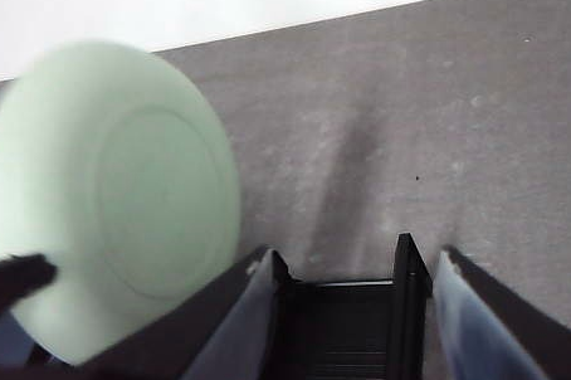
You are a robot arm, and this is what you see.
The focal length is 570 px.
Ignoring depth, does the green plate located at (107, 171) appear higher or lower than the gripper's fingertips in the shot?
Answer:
Higher
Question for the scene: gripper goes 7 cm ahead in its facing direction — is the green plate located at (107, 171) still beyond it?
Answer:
Yep
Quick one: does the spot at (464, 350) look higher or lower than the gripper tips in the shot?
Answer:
Lower
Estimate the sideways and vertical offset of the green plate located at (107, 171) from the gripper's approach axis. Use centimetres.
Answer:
Left 13.3 cm and down 4.9 cm
